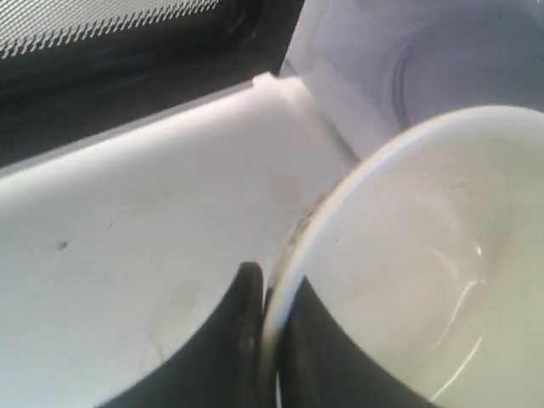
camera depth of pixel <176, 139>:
30.2 cm
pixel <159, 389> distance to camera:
6.1 cm
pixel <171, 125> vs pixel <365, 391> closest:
pixel <365, 391>
